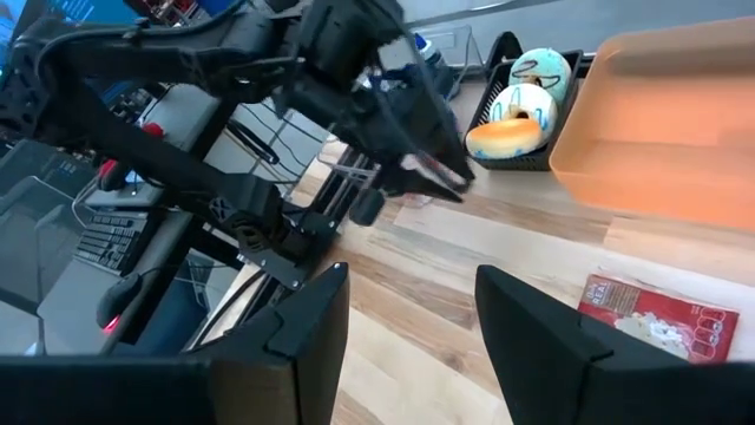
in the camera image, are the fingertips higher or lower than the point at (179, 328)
The fingertips are higher in the camera image.
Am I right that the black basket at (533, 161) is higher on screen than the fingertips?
Yes.
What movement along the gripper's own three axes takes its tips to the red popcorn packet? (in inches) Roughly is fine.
The arm brings its fingertips to the red popcorn packet by translating the gripper 9 in right, 5 in down and 6 in forward.
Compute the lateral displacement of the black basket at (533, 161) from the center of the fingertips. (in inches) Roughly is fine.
The horizontal offset in the image from the tool tip to the black basket is 7 in right.
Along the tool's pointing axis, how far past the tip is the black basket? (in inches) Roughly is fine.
For the fingertips to be even with the black basket, the arm must advance 14 in.
